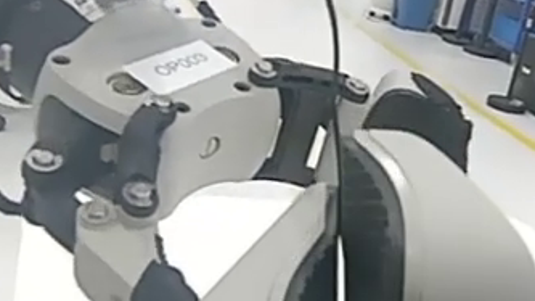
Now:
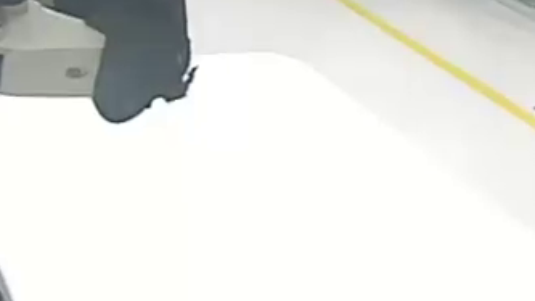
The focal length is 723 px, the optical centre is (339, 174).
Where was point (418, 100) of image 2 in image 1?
out of view
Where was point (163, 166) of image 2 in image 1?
out of view
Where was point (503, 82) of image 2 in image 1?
out of view
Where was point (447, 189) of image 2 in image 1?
out of view
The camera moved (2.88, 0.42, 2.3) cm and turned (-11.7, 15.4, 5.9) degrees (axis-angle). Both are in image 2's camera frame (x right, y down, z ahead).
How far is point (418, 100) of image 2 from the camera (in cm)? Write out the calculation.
Same point in image 1: out of view, so can't triangulate
Depth by eye ≈ 274.2 cm
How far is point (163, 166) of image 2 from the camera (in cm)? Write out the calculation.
Same point in image 1: out of view, so can't triangulate
Depth by eye ≈ 62.8 cm
